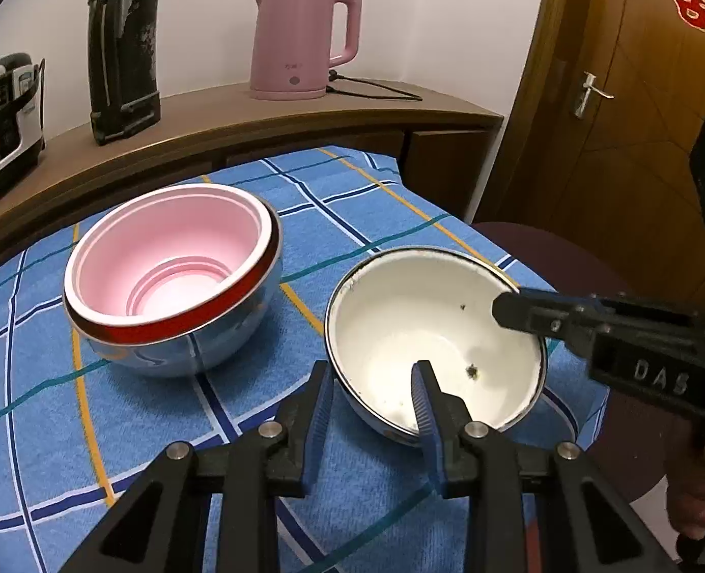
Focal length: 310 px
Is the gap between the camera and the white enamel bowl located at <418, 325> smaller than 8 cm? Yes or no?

no

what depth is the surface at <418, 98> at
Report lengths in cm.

~58.4 cm

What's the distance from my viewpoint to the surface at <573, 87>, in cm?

~59.5 cm

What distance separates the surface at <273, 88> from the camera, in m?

~0.435 m

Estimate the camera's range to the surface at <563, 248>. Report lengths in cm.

~54.9 cm

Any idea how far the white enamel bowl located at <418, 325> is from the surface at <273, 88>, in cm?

~47.0 cm

